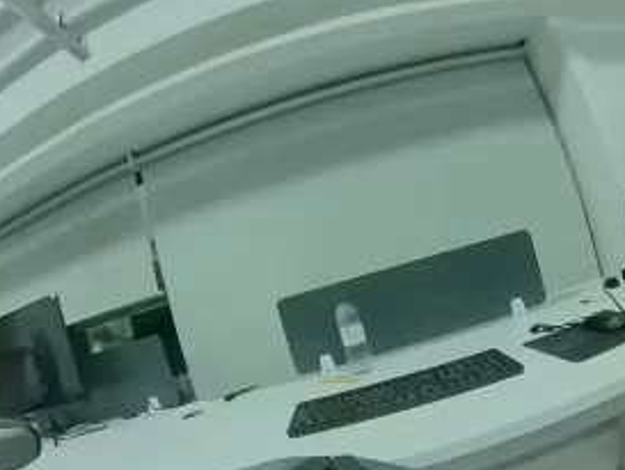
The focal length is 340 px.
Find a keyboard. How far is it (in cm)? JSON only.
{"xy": [401, 390], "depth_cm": 63.7}
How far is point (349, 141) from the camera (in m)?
1.300
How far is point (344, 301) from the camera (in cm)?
100.2
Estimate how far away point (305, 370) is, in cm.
100.8
